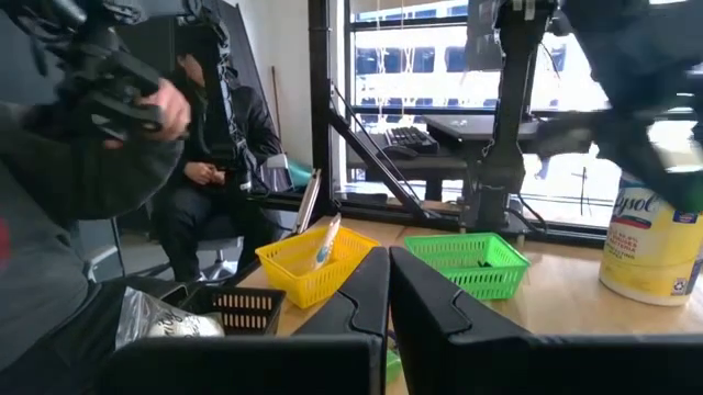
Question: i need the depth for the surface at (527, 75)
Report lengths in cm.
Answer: It's 60.1 cm away.

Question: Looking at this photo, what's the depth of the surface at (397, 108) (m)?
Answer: Around 3.466 m.

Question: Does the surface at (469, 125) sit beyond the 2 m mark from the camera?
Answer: No

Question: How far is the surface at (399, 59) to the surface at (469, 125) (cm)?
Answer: Roughly 245.6 cm in a straight line.

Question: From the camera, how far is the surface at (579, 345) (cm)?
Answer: Estimated at 3.5 cm.

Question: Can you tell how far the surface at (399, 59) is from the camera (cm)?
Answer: Estimated at 334.3 cm.

